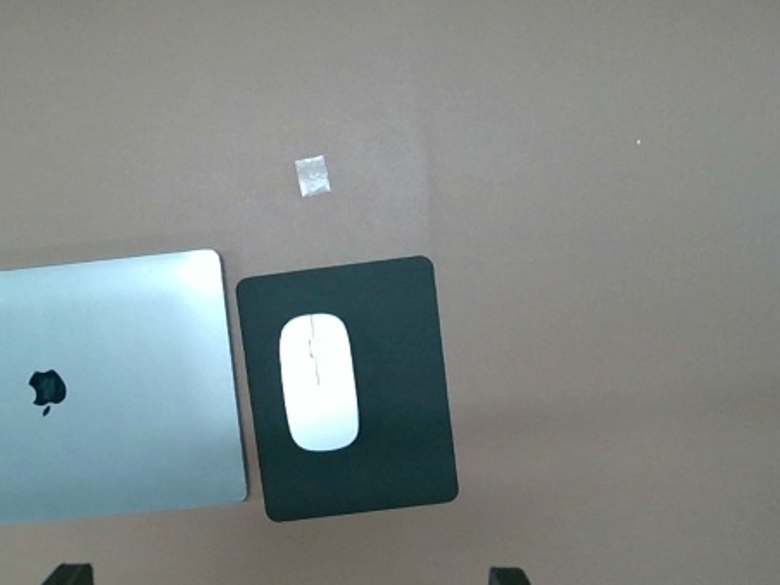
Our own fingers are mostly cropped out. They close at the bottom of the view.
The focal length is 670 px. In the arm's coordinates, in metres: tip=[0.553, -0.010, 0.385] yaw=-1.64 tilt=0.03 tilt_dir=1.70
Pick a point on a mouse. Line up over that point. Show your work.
Mouse: at (316, 352)
Where the gripper would land: (336, 362)
Offset right in the image ≈ -0.017 m
Offset up in the image ≈ 0.008 m
Image right, in the arm's axes = (cos(yaw), sin(yaw)) = (cos(-1.64), sin(-1.64)) = (-0.069, -0.998)
Image up, in the arm's axes = (-sin(yaw), cos(yaw)) = (0.998, -0.069)
Move = offset right × image right + offset up × image up = -0.017 × (-0.069, -0.998) + 0.008 × (0.998, -0.069) = (0.009, 0.016) m
Goal = tip + move = (0.553, -0.010) + (0.009, 0.016) = (0.562, 0.006) m
Length of the move = √(0.009² + 0.016²) = 0.018 m
Lined up to begin with (within 0.02 m)? 0.018 < 0.02, so yes
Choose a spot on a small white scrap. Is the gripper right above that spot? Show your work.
Small white scrap: at (313, 171)
Where the gripper would land: (336, 362)
Offset right in the image ≈ -0.017 m
Offset up in the image ≈ 0.154 m
Image right, in the arm's axes = (cos(yaw), sin(yaw)) = (cos(-1.64), sin(-1.64)) = (-0.069, -0.998)
Image up, in the arm's axes = (-sin(yaw), cos(yaw)) = (0.998, -0.069)
Move = offset right × image right + offset up × image up = -0.017 × (-0.069, -0.998) + 0.154 × (0.998, -0.069) = (0.155, 0.006) m
Goal = tip + move = (0.553, -0.010) + (0.155, 0.006) = (0.708, -0.004) m
Length of the move = √(0.155² + 0.006²) = 0.155 m
Lined up (within 0.02 m)? 0.155 ≥ 0.02, so no
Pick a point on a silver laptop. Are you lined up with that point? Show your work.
Silver laptop: at (50, 392)
Where the gripper would land: (336, 362)
Offset right in the image ≈ -0.234 m
Offset up in the image ≈ -0.021 m
Image right, in the arm's axes = (cos(yaw), sin(yaw)) = (cos(-1.64), sin(-1.64)) = (-0.069, -0.998)
Image up, in the arm's axes = (-sin(yaw), cos(yaw)) = (0.998, -0.069)
Move = offset right × image right + offset up × image up = -0.234 × (-0.069, -0.998) + (-0.021) × (0.998, -0.069) = (-0.005, 0.235) m
Goal = tip + move = (0.553, -0.010) + (-0.005, 0.235) = (0.548, 0.225) m
Length of the move = √((-0.005)² + 0.235²) = 0.235 m
Lined up (within 0.02 m)? 0.235 ≥ 0.02, so no
